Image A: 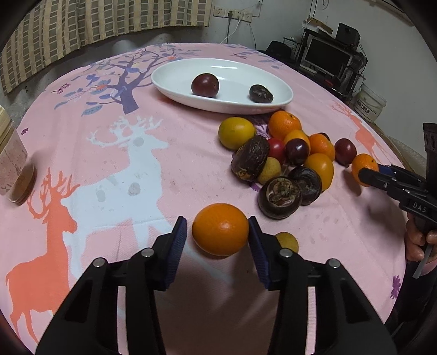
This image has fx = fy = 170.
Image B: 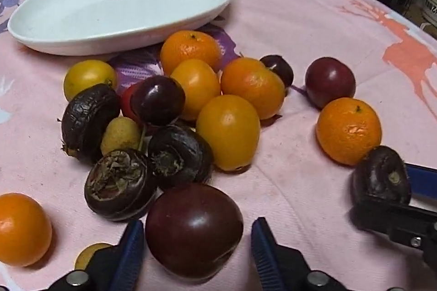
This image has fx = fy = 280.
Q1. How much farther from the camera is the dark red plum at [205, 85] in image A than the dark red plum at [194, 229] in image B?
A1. 110 mm

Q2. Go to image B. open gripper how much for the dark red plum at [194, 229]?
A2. 38 mm

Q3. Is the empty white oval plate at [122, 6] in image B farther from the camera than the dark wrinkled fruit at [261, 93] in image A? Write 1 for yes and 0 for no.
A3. 1

